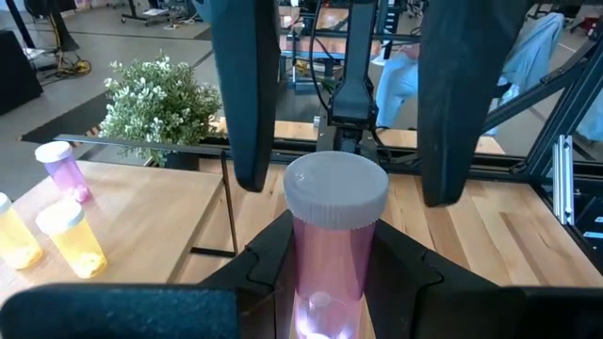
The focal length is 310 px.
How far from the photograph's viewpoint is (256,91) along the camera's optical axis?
7.9 cm

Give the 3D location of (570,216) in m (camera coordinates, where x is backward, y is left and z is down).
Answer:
(-0.503, -0.445, 0.074)

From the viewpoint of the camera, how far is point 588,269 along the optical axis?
428 mm

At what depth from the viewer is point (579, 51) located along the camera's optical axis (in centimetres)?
45.2

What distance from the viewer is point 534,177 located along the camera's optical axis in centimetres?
57.4

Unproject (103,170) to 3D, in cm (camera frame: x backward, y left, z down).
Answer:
(-35.1, 23.2, -0.1)

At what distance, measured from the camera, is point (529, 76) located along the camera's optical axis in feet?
5.416

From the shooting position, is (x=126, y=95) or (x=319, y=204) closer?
(x=319, y=204)

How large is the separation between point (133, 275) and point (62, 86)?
356.4 cm

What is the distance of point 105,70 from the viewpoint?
10.652 feet

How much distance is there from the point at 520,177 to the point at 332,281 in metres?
0.641

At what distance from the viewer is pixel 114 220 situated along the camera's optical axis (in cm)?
28.9

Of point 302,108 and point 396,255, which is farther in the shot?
point 302,108

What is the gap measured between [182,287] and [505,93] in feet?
6.818

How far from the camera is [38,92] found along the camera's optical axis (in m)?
2.724

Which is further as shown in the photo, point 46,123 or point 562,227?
point 46,123

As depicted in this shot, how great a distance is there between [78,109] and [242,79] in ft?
10.243
